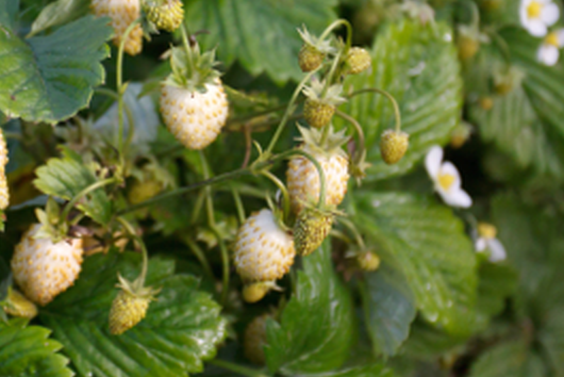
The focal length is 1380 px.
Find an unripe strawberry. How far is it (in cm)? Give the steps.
Location: (45, 265)
Edge pixels: (20, 288), (77, 239)
Size in pixels = √((77 - 20)² + (288 - 239)²) = 75 px
True size ≈ 1.7 cm
Depth = focal length · true size / size in pixels = 1380 · 1.7 / 75 = 31.3 cm
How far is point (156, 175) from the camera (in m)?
0.325
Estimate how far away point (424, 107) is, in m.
0.353
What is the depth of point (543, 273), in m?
0.431
